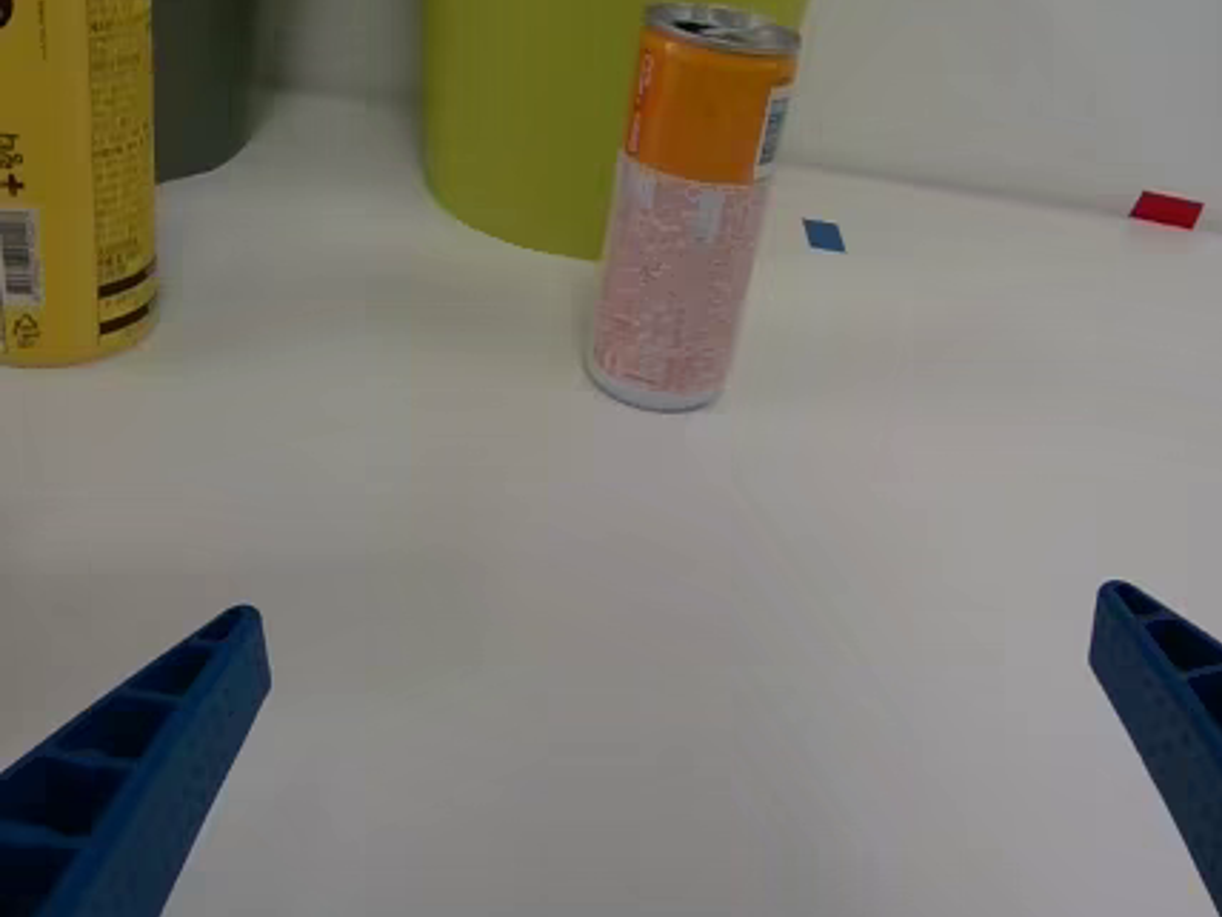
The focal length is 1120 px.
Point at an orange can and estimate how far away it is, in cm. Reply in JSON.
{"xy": [689, 207], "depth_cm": 35.8}
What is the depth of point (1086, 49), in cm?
64.4
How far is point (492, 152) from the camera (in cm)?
48.4
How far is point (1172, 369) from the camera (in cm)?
50.9
